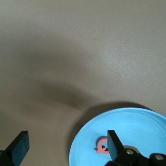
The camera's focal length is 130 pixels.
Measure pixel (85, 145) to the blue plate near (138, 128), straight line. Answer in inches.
3.8 in
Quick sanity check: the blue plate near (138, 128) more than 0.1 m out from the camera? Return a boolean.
true
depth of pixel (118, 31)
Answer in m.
0.209 m
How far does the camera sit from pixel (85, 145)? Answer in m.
0.236 m
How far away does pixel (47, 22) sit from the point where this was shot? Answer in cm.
20.8 cm
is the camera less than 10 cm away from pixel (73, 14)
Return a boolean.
false
